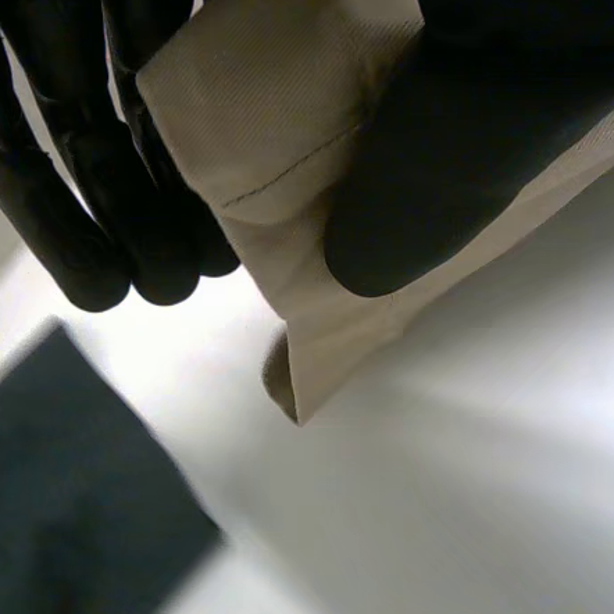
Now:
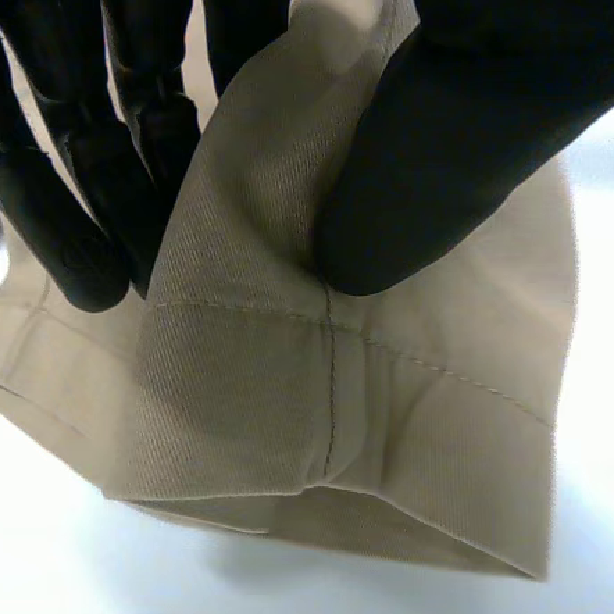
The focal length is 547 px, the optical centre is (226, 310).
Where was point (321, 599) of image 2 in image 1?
out of view
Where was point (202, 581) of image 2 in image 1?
out of view
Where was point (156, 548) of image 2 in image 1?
out of view
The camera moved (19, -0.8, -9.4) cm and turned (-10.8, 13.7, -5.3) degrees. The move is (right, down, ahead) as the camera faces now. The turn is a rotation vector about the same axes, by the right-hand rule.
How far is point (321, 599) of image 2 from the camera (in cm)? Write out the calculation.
In image 1: out of view, so can't triangulate
Depth by eye ≈ 16.5 cm
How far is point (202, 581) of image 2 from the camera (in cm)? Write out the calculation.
In image 1: out of view, so can't triangulate
Depth by eye ≈ 18.0 cm
